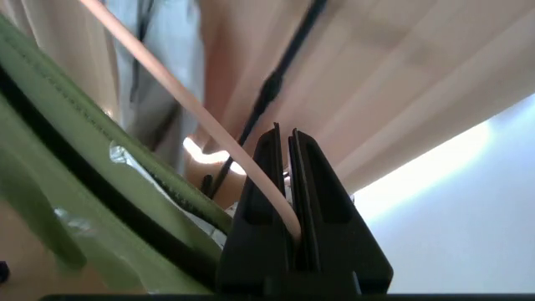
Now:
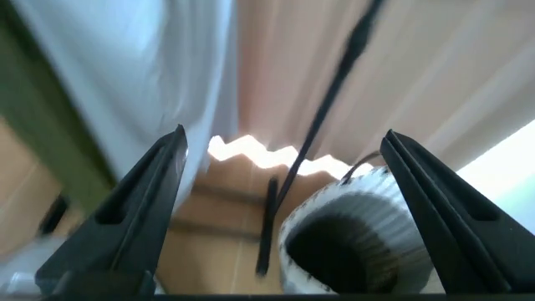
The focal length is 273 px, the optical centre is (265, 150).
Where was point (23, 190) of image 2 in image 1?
out of view
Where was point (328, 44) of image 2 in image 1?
[266, 68]
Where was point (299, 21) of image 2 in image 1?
[238, 43]
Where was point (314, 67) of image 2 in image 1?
[252, 86]
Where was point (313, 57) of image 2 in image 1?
[251, 77]
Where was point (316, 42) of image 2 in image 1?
[254, 64]
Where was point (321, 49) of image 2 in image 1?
[259, 72]
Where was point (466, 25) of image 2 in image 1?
[383, 76]
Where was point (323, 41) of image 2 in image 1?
[261, 65]
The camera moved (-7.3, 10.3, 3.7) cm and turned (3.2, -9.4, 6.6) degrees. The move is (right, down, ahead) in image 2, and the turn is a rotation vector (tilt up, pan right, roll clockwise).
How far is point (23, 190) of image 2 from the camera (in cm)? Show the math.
Match in image 1: out of view, so can't triangulate
Depth ~ 91.4 cm
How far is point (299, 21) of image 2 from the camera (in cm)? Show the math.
Match in image 1: (238, 43)
Lens distortion: small
With the camera's turn undone = (238, 43) rotated by (-3.2, 9.4, -6.6) degrees = (272, 62)
Shift in y = 62 - 21 = 41 px
Pixels from centre = 62 - 150 = -88 px
Depth = (focal length * move down - pixels from centre * move ahead) / shift = (273 * 10.3 - (-88) * 3.7) / 41 = (2811.9 - (-325.6)) / 41 = 3137.5 / 41 = 76.5 cm
